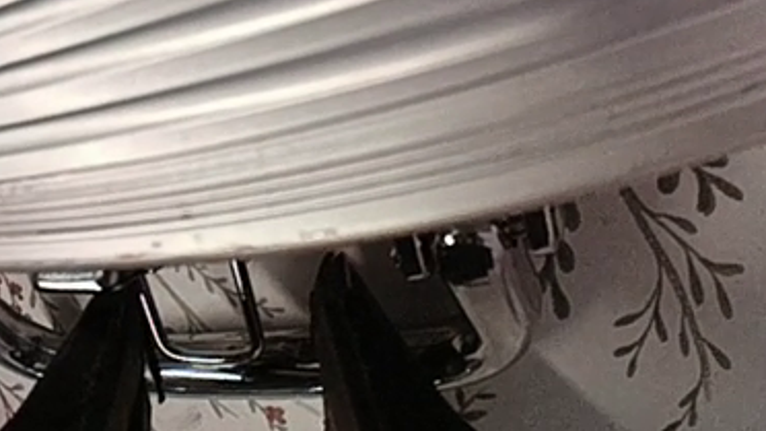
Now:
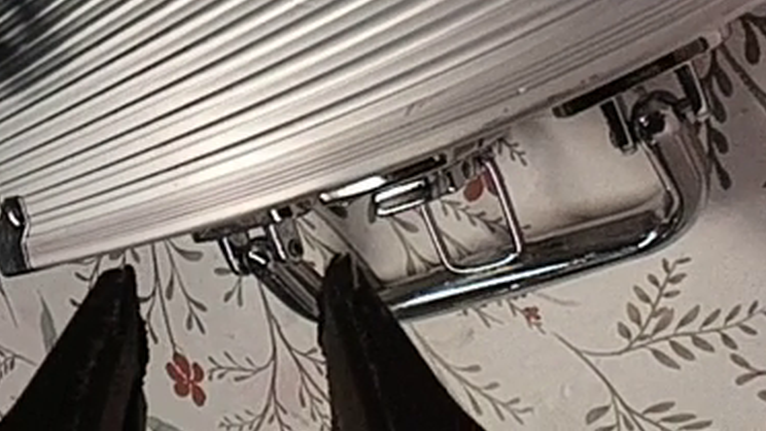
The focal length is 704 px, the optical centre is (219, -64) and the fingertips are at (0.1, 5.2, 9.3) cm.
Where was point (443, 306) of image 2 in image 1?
[168, 385]
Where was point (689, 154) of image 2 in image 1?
[514, 293]
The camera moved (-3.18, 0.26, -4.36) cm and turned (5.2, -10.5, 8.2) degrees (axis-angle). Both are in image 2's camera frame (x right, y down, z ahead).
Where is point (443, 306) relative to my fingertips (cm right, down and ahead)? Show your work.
In image 1: (168, 385)
Lens distortion: large, but it has little effect on this depth
Without the rotation = (168, 385) rotated by (-5.2, 10.5, -8.2) degrees = (373, 480)
Disparity in y = 480 - 306 = 174 px
Pixels from centre = 480 - (-64) = 544 px
Depth = (focal length * move down - pixels from centre * move ahead) / disparity = (704 * 0.26 - 544 * (-4.36)) / 174 = (183.04 - (-2371.84)) / 174 = 2554.88 / 174 = 14.7 cm
Right of the camera ≈ 5.4 cm
Down from the camera ≈ 8.9 cm
Offset = (right, down, depth) - fingertips = (5.4, 8.9, 14.7) - (0.1, 5.2, 9.3) = (5.3, 3.7, 5.4) cm
Between the fingers? no
